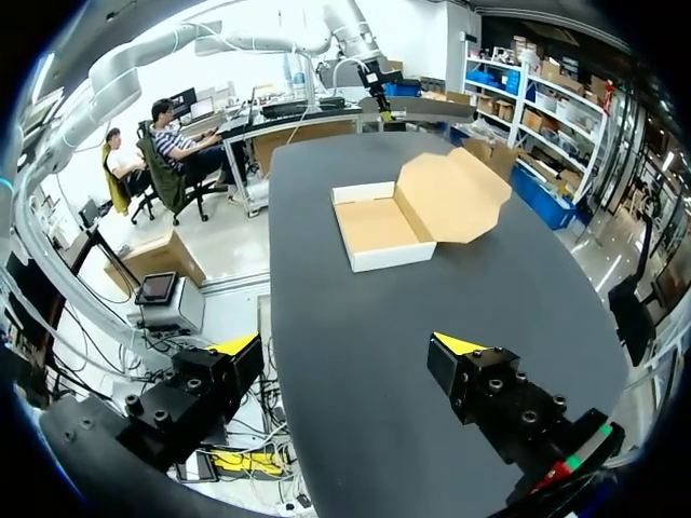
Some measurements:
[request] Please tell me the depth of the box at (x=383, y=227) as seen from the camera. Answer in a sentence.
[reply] The distance between the lens and the box at (x=383, y=227) is 437mm.
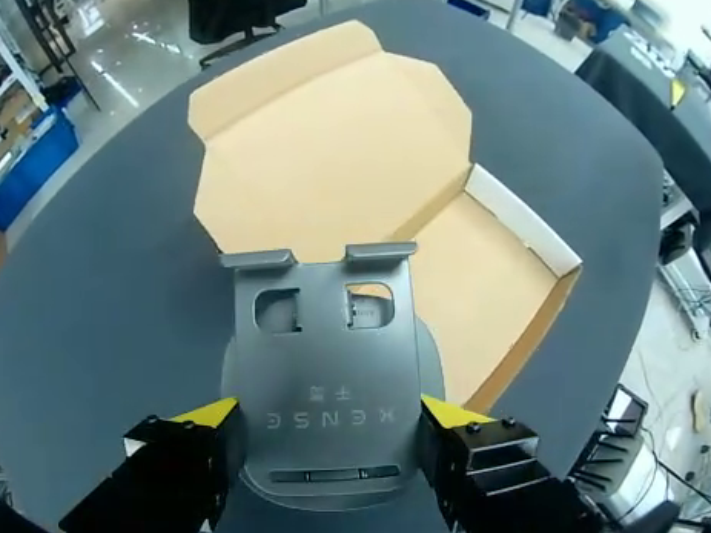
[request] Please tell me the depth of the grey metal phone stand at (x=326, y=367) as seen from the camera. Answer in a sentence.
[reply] The distance between the lens and the grey metal phone stand at (x=326, y=367) is 103mm.
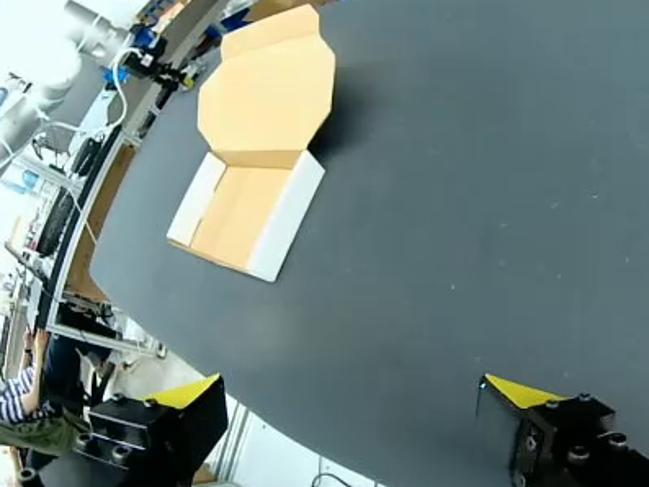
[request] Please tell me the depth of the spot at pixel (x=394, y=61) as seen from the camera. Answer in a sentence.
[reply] The distance between the lens and the spot at pixel (x=394, y=61) is 409mm.
